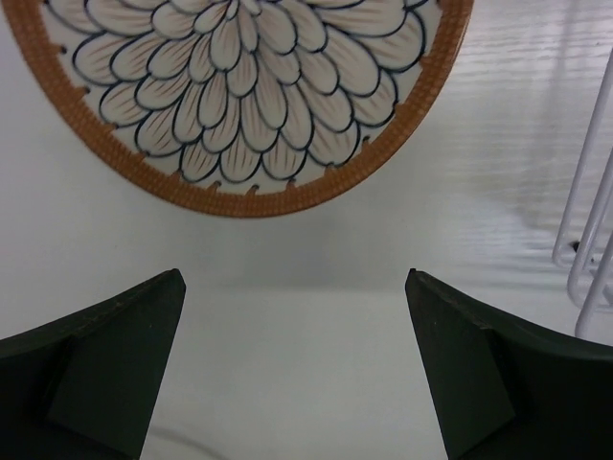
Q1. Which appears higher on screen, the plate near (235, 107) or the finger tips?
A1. The plate near (235, 107) is higher in the image.

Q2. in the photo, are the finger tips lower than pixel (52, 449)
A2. Nope.

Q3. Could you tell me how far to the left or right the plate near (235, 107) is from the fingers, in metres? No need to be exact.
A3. It's 0.03 metres left.

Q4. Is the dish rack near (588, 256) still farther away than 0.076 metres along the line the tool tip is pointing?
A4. nope

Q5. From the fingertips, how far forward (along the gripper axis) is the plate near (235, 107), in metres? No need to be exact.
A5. Approx. 0.09 metres.

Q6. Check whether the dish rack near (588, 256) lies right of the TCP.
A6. yep

